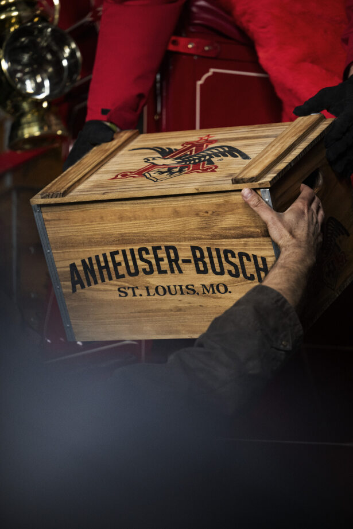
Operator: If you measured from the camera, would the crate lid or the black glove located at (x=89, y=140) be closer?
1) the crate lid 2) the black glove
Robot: 1) the crate lid
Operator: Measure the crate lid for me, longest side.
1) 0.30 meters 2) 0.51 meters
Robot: 2) 0.51 meters
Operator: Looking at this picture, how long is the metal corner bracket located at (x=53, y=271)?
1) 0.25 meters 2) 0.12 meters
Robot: 1) 0.25 meters
